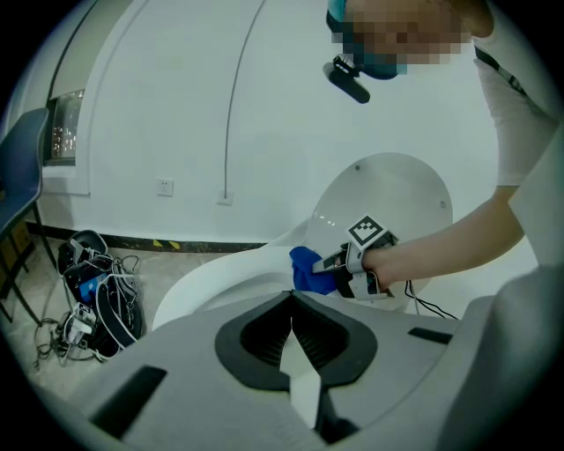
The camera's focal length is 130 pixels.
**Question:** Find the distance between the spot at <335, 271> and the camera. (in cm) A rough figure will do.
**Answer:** 27 cm

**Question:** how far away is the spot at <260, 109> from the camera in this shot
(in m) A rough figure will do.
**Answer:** 0.56 m

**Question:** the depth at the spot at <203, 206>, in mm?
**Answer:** 688 mm

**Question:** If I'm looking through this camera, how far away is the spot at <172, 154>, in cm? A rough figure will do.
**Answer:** 49 cm

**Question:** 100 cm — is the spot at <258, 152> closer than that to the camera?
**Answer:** yes

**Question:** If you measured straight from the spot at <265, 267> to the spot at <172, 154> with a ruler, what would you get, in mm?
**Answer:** 703 mm

